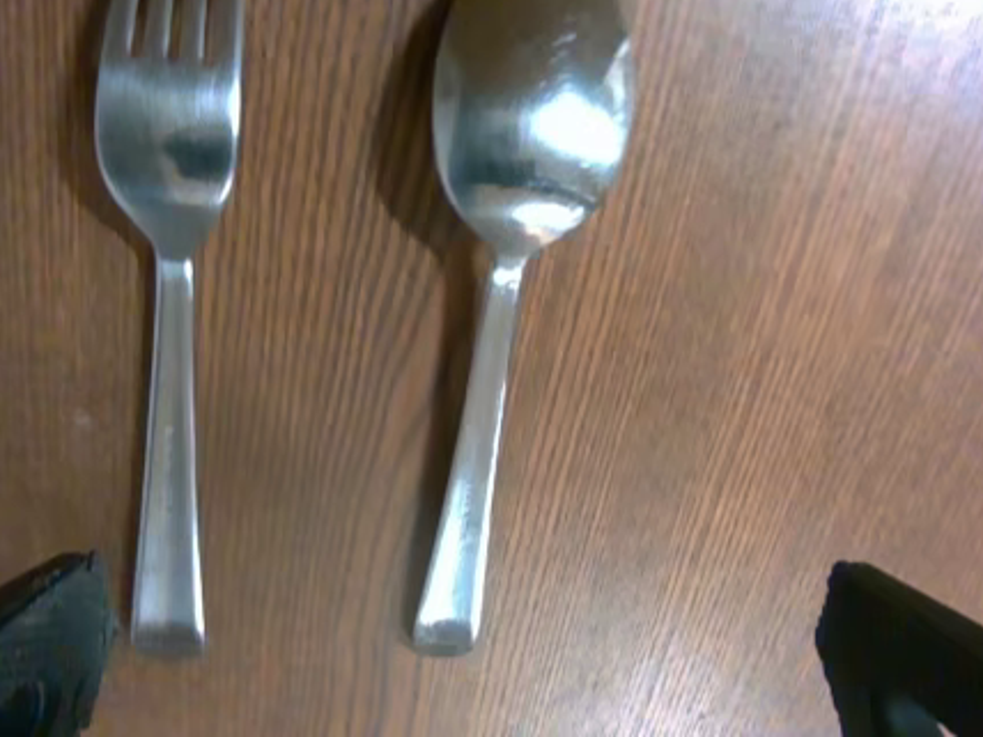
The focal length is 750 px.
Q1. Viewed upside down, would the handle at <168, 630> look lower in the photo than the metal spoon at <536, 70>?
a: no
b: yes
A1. a

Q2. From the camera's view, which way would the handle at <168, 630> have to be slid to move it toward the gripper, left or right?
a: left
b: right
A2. b

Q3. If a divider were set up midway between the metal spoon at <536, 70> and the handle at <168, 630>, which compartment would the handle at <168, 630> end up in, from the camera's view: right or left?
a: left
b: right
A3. a

